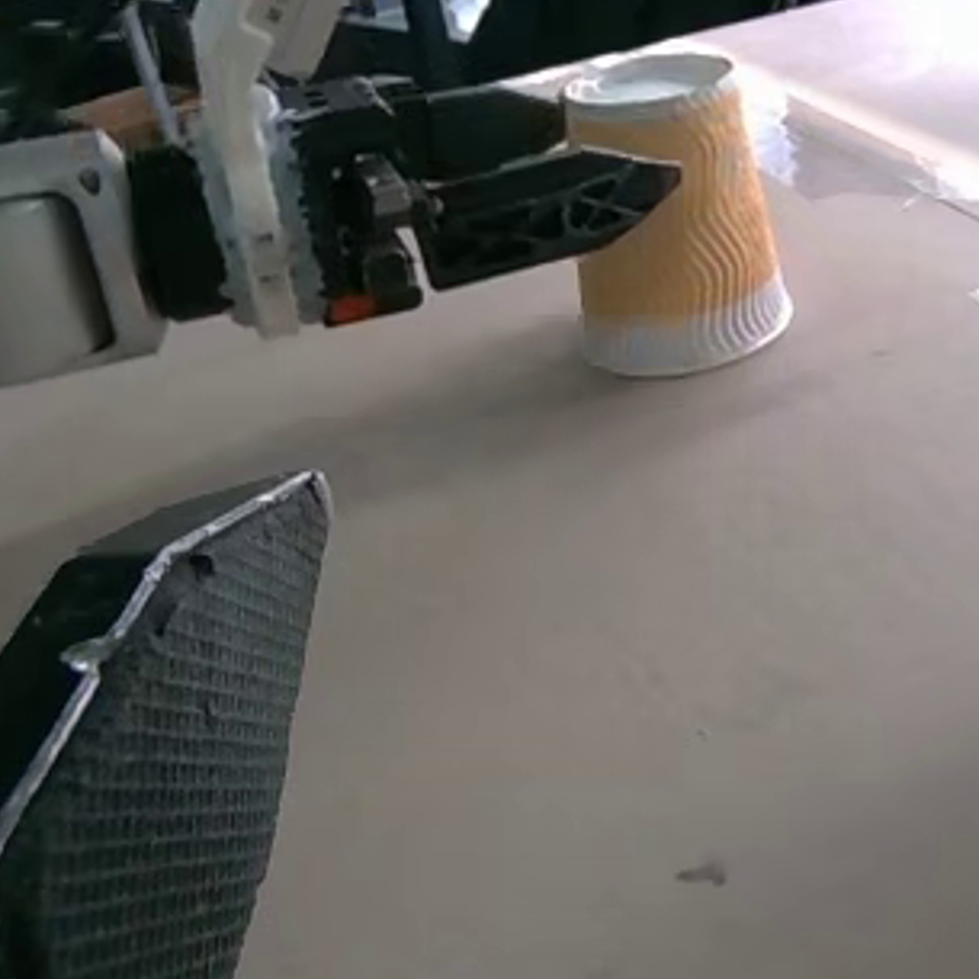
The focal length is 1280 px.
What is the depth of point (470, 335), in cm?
43.7
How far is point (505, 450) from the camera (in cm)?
36.4
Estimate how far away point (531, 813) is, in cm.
25.0
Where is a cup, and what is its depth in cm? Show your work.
Location: (688, 293)
Endpoints: (664, 57), (692, 370)
Size in pixels = sqrt((692 - 664)^2 + (370 - 57)^2) = 314 px
Actual size: about 9.5 cm
Distance from the camera = focal length * actual size / size in pixels = 1280 * 9.5 / 314 = 38.7 cm
